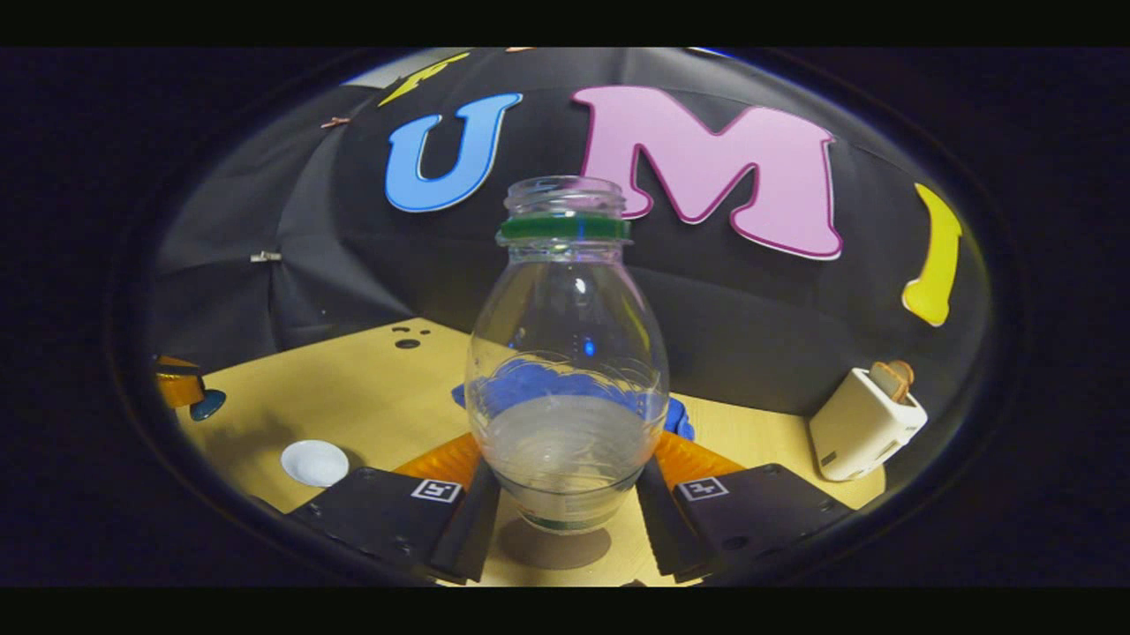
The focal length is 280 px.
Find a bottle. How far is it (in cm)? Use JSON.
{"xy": [567, 355], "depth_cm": 7.5}
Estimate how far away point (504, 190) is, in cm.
39.6
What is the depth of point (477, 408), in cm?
8.5
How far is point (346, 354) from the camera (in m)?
0.45
